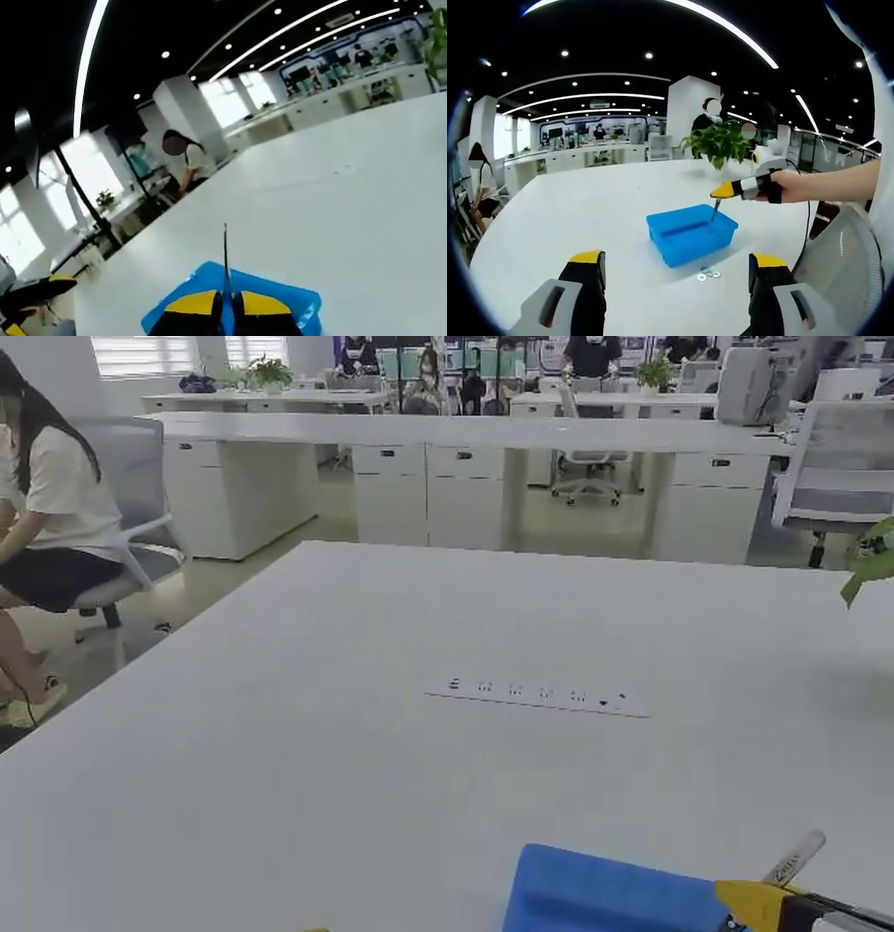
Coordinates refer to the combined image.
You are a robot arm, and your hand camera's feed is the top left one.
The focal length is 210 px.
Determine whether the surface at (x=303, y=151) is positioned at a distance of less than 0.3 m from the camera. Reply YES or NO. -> NO
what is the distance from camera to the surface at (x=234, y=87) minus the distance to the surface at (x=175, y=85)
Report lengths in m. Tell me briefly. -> With the surface at (x=175, y=85) set to zero depth, the surface at (x=234, y=87) sits at 1.38 m.
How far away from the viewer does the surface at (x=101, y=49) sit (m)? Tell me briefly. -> Seen from the camera, the surface at (x=101, y=49) lies at a depth of 2.16 m.
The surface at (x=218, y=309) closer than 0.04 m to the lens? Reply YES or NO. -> NO
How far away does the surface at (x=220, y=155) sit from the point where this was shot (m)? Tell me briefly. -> The distance from the camera to the surface at (x=220, y=155) is 2.51 m.
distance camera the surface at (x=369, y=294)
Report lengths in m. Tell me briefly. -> Measured from the camera, the surface at (x=369, y=294) is 0.13 m away.
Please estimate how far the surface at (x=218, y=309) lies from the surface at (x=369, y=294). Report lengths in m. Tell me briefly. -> As the crow flies, the surface at (x=218, y=309) to the surface at (x=369, y=294) is 0.16 m.
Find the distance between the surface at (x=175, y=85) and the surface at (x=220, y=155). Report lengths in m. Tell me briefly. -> The surface at (x=220, y=155) lies at a distance from the surface at (x=175, y=85) of about 2.48 m.
